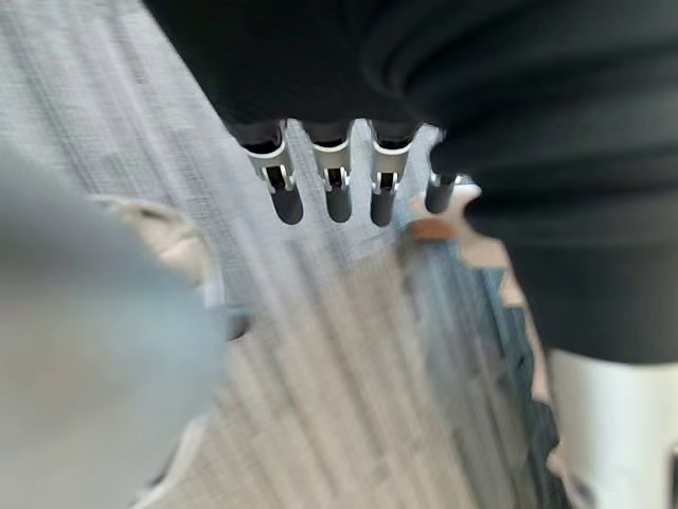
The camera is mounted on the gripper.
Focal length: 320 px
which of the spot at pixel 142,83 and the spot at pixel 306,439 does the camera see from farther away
The spot at pixel 306,439, it's more distant.

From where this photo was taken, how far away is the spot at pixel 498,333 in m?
Somewhere near 0.874 m.

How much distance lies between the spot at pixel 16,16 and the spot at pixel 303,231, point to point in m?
Straight line: 0.498 m.

